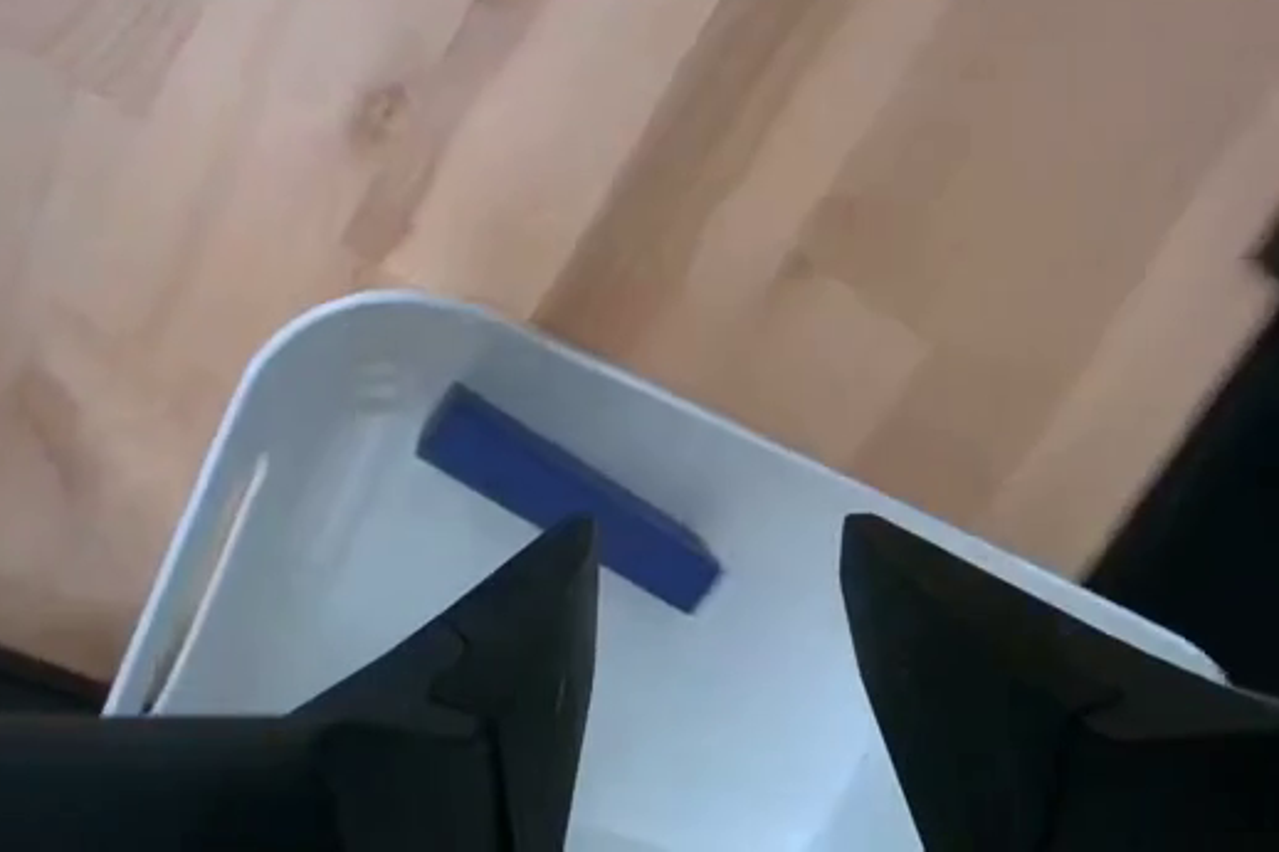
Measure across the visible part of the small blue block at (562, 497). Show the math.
Actual span ≈ 8.0 cm
Edges: (433, 416), (708, 590)
Apparent span = √((708 − 433)² + (590 − 416)²) = 325 px
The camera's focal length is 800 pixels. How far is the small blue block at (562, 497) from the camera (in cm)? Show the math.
Depth = focal length × actual span ÷ apparent span = 800 × 8.0 ÷ 325 = 19.7 cm
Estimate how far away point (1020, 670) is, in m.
0.06
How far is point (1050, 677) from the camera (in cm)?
6.1
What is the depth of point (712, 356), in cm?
20.5
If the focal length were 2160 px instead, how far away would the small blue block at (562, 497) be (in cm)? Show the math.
Depth = focal length × actual span ÷ apparent span = 2160 × 8.0 ÷ 325 = 53.2 cm
